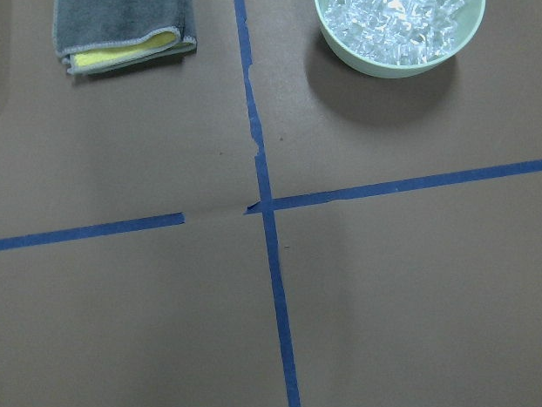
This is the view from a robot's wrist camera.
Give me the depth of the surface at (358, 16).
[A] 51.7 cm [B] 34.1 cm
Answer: B
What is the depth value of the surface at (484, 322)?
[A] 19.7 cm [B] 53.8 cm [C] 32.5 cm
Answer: C
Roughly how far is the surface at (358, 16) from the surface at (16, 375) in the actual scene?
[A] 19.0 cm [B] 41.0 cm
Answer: B
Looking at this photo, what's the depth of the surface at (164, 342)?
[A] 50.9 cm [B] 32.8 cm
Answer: B
